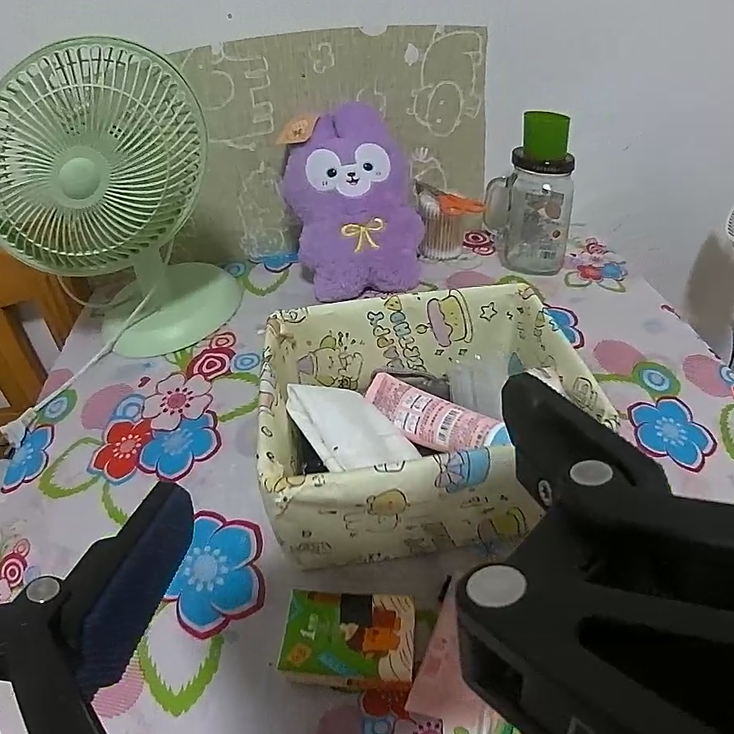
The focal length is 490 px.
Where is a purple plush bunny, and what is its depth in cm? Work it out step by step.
Position in the image: (356, 216)
Edges: (296, 216), (411, 188)
Size in pixels = sqrt((411 - 296)^2 + (216 - 188)^2) = 118 px
Physical size ≈ 13.1 cm
Distance = focal length * physical size / size in pixels = 490 * 13.1 / 118 = 54.4 cm
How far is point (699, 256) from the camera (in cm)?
77.3
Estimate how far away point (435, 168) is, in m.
0.611
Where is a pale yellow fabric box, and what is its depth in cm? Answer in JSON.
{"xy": [408, 516], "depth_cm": 25.4}
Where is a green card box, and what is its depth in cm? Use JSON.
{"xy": [348, 640], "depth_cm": 23.1}
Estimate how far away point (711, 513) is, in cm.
5.6
